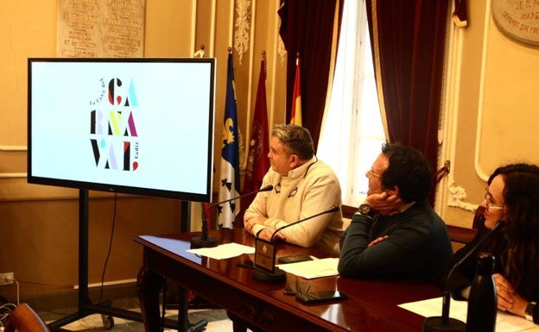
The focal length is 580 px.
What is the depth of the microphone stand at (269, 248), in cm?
195.7
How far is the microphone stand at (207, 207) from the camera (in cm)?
248.6
